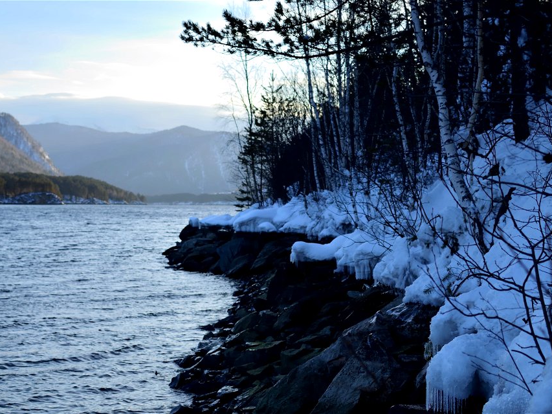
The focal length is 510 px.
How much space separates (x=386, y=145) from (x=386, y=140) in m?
1.89

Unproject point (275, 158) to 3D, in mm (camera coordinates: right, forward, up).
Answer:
(-53, 39818, 3756)

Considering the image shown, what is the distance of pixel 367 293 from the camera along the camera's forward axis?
9.05 metres

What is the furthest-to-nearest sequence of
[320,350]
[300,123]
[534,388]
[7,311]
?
1. [300,123]
2. [7,311]
3. [320,350]
4. [534,388]

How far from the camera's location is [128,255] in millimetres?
32986

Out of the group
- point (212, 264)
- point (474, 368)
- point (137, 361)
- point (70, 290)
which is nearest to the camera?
point (474, 368)

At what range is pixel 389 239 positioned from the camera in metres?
11.3

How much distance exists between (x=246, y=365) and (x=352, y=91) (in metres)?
16.4

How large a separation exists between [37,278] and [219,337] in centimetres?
1389

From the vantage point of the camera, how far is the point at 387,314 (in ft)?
22.7

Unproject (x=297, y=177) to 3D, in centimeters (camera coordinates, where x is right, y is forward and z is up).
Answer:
(155, 3728, 215)

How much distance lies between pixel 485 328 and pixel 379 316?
7.23 feet

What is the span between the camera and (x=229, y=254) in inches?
986

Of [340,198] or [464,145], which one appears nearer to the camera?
[464,145]

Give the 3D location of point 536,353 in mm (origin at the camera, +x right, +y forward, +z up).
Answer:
(1988, 3934, -1117)

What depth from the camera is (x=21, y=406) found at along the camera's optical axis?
8950 millimetres

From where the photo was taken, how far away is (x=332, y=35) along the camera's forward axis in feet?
23.9

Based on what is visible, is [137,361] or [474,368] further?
[137,361]

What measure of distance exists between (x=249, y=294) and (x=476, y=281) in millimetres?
12292

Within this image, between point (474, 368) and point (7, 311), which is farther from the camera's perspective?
point (7, 311)

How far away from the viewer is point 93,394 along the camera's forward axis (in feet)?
31.0

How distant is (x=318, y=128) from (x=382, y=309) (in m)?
17.2

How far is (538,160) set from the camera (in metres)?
8.06
